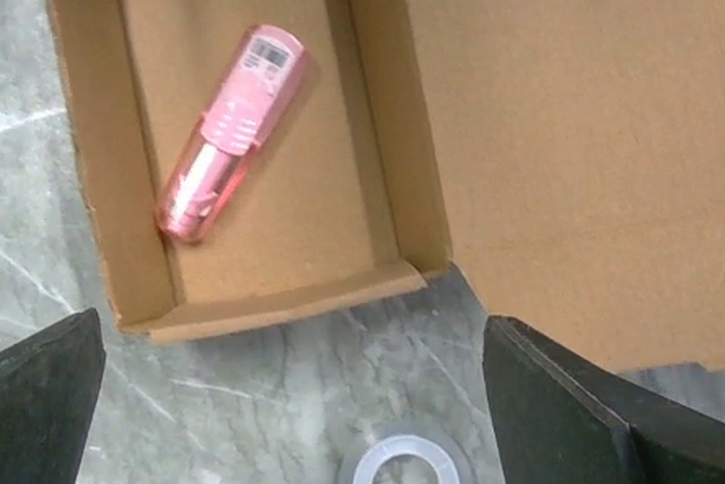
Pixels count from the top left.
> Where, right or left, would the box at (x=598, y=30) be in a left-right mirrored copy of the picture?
left
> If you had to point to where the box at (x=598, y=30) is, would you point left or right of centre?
right
